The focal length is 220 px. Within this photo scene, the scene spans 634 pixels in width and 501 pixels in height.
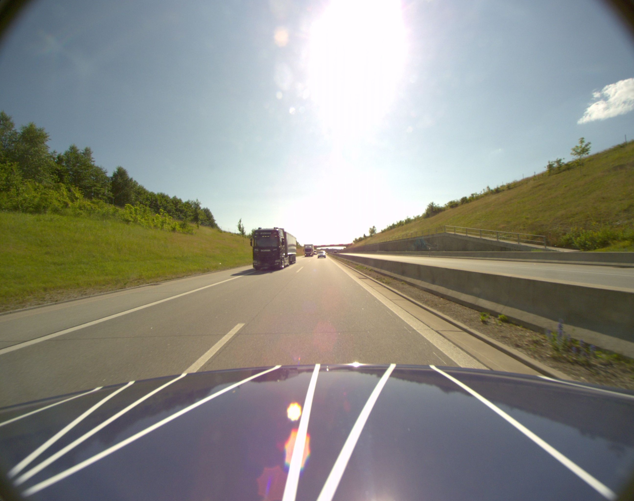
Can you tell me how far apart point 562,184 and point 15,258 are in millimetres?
53036

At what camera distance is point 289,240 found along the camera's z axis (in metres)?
24.4

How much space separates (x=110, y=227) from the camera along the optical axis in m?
20.6

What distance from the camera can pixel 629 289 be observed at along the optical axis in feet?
22.4

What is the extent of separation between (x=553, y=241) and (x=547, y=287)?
726 inches

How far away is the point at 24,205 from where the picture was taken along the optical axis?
15577 millimetres

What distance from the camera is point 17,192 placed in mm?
17326

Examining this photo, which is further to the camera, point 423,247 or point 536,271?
point 423,247

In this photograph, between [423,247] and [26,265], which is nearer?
[26,265]

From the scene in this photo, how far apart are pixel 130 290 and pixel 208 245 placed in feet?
70.4

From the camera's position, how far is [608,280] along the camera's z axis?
846 cm

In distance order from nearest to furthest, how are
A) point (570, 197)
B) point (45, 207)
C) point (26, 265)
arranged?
point (26, 265) → point (45, 207) → point (570, 197)

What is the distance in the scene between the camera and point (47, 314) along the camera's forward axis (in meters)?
6.96

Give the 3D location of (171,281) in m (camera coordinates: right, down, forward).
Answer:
(-9.45, 1.84, 14.31)

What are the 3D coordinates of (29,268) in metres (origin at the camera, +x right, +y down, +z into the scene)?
(-13.21, 0.72, 10.18)

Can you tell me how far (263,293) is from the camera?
9.12 metres

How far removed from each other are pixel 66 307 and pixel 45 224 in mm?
12513

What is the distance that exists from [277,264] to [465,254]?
70.6 ft

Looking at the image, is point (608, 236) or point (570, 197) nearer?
point (608, 236)

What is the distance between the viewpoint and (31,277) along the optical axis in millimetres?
9462

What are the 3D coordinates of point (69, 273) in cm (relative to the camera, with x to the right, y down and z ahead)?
(-1237, 100, 1105)

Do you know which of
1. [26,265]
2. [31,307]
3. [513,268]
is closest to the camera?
[31,307]

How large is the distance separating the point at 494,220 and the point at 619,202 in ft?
43.6
